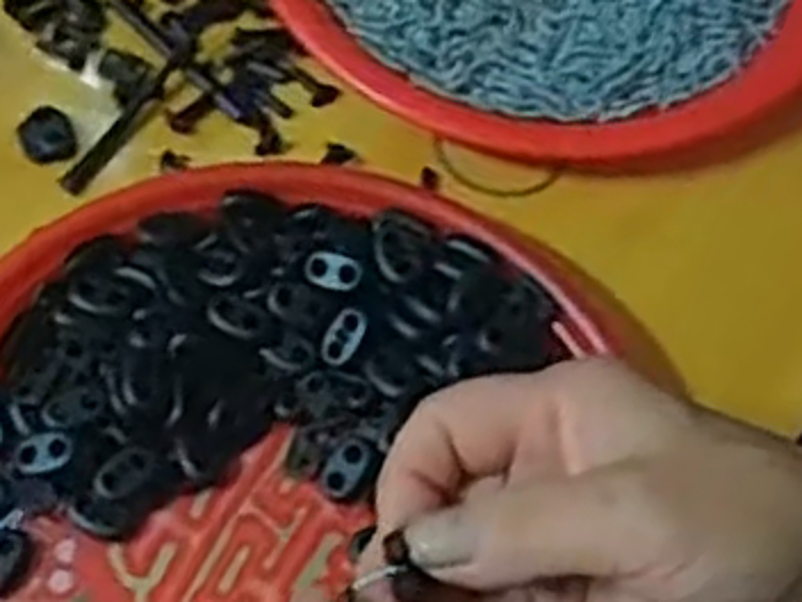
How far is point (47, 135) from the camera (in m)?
0.48
